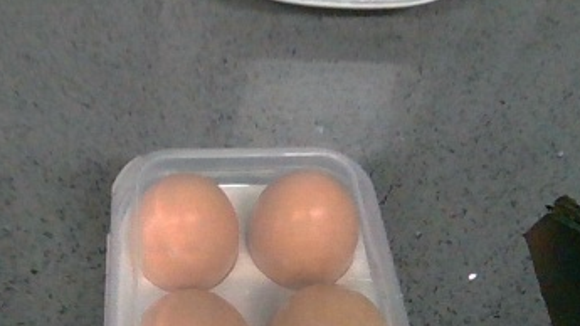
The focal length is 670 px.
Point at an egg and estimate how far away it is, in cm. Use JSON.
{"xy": [305, 220], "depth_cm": 23.9}
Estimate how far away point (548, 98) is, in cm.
37.7
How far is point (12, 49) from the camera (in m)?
0.369
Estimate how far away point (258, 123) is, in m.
0.345
